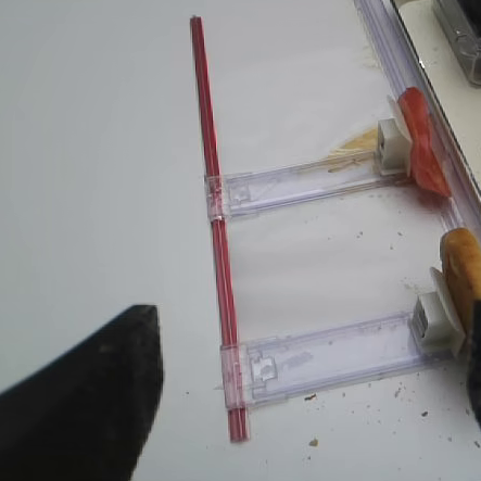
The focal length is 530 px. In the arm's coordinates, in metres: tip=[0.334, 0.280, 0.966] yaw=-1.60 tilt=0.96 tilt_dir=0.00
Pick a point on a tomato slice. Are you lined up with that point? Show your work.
Tomato slice: at (427, 172)
Going straight down, the gripper lands at: (325, 477)
Gap right in the image ~ 0.073 m
Gap up in the image ~ 0.180 m
Image right, in the arm's axes = (cos(yaw), sin(yaw)) = (cos(-1.60), sin(-1.60)) = (-0.029, -1.000)
Image up, in the arm's axes = (-sin(yaw), cos(yaw)) = (1.000, -0.029)
Move = gap right * image right + gap up * image up = 0.073 * (-0.029, -1.000) + 0.180 * (1.000, -0.029) = (0.178, -0.078) m
New position = tip + move = (0.334, 0.280) + (0.178, -0.078) = (0.512, 0.202) m
Distance to move = sqrt(0.178**2 + (-0.078)**2) = 0.194 m
Lined up (within 0.02 m)? 0.194 >= 0.02, so no
